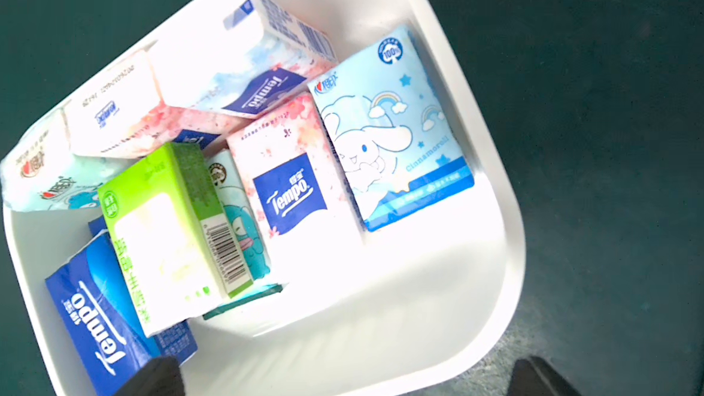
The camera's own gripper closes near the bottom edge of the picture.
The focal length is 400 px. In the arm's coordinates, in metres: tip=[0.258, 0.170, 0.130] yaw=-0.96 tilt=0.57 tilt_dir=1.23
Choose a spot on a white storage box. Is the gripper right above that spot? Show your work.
White storage box: at (413, 320)
Spot straight below the gripper: (421, 262)
Offset right in the image ≈ 0.000 m
Offset up in the image ≈ -0.021 m
Image right, in the arm's axes = (cos(yaw), sin(yaw)) = (cos(-0.96), sin(-0.96)) = (0.574, -0.819)
Image up, in the arm's axes = (-sin(yaw), cos(yaw)) = (0.819, 0.574)
Move = offset right · image right + offset up · image up = 0.000 · (0.574, -0.819) + (-0.021) · (0.819, 0.574) = (-0.017, -0.012) m
Goal = tip + move = (0.258, 0.170) + (-0.017, -0.012) = (0.241, 0.158) m
Length of the move = √((-0.017)² + (-0.012)²) = 0.021 m
Lined up (within 0.02 m)? 0.021 ≥ 0.02, so no
